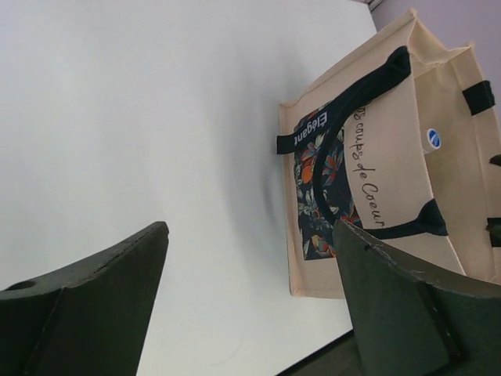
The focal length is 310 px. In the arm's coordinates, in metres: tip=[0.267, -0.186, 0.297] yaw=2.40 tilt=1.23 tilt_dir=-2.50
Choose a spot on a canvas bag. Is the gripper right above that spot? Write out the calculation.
Canvas bag: at (430, 204)
Going straight down, the gripper lands at: (146, 263)
Error right in the picture ≈ 0.209 m
Error up in the picture ≈ 0.045 m
Picture right, in the arm's axes = (cos(yaw), sin(yaw)) = (cos(2.40), sin(2.40)) = (-0.737, 0.675)
Picture up, in the arm's axes = (-sin(yaw), cos(yaw)) = (-0.675, -0.737)
Move = error right · picture right + error up · picture up = 0.209 · (-0.737, 0.675) + 0.045 · (-0.675, -0.737) = (-0.184, 0.108) m
Target = tip + move = (0.267, -0.186) + (-0.184, 0.108) = (0.083, -0.078) m
Distance to move = √((-0.184)² + 0.108²) = 0.213 m
Lined up (within 0.02 m)? 0.213 ≥ 0.02, so no
